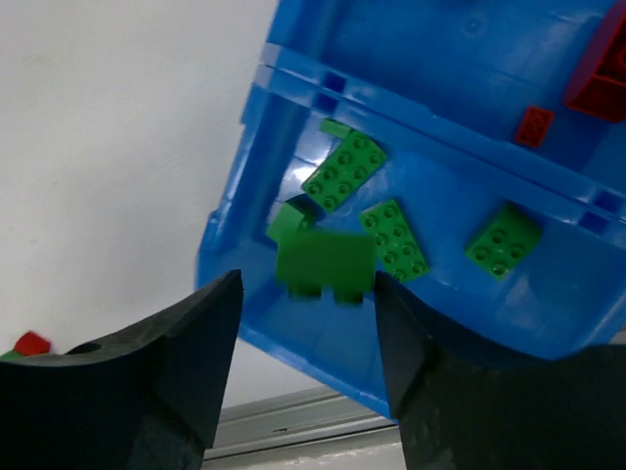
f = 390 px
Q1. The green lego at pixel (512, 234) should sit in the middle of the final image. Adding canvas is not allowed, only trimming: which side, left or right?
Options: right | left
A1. left

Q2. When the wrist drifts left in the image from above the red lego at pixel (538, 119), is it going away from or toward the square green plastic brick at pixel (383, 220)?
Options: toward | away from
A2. toward

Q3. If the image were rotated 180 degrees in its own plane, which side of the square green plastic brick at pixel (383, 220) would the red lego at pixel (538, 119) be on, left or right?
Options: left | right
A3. left

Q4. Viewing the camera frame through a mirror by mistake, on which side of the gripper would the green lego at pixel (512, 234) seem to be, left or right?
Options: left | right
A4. left

